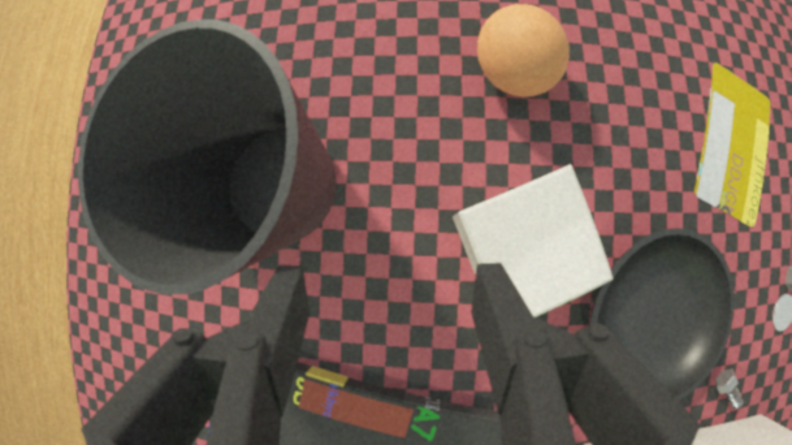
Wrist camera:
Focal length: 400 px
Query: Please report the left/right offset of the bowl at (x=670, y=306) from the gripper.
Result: right 14.6 centimetres
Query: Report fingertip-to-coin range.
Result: about 25.5 centimetres
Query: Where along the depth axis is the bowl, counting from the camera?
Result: about 15.8 centimetres
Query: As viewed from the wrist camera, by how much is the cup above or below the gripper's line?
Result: up 1.6 centimetres
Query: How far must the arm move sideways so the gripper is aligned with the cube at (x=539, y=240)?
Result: right 5.4 centimetres
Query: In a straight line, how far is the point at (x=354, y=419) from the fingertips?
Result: about 10.3 centimetres
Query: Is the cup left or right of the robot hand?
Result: left
